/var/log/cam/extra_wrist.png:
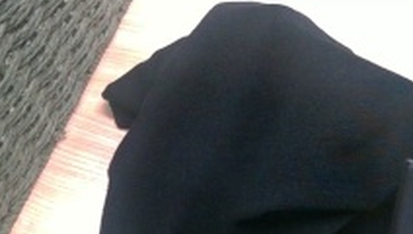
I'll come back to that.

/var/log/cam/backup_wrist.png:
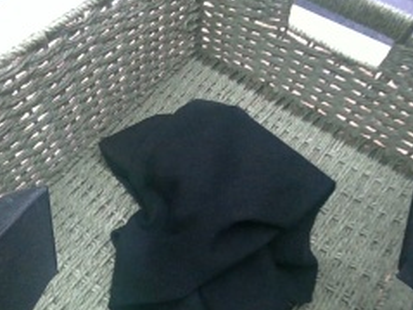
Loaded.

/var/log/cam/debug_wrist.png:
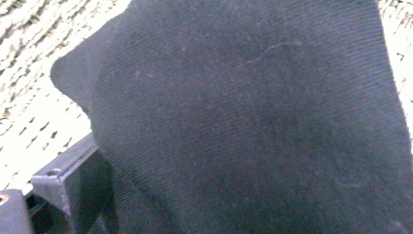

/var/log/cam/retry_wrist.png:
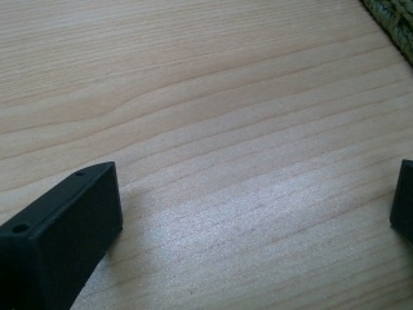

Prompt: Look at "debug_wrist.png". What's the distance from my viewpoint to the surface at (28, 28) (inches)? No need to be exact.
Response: Estimated at 4 inches.

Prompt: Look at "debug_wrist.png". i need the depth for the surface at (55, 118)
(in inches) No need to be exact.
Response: About 5 inches from the camera.

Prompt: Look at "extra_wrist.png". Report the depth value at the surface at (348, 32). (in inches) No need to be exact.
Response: It's roughly 11 inches from the lens.

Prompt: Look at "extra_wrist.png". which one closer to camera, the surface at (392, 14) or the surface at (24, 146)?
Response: The surface at (24, 146), it seems.

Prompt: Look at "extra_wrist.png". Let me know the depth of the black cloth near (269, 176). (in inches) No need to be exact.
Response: 5 inches, roughly.

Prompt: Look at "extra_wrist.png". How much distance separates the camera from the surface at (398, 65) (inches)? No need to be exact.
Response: It's about 11 inches away.

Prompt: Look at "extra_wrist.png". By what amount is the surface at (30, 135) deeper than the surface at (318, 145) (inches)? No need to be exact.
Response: Depth difference is 3 inches.

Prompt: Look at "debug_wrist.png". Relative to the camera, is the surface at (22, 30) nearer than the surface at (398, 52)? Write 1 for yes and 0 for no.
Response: 1

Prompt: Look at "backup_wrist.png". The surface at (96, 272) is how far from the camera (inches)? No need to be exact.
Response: Close to 10 inches.

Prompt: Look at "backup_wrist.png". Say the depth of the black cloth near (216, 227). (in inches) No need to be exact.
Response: I'd estimate 8 inches.

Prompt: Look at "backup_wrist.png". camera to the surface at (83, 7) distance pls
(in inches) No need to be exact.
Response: It's about 10 inches away.

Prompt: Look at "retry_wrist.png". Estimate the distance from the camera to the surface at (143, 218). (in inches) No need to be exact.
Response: Maybe 5 inches.

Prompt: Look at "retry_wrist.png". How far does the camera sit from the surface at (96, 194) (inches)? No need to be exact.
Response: Estimated at 3 inches.

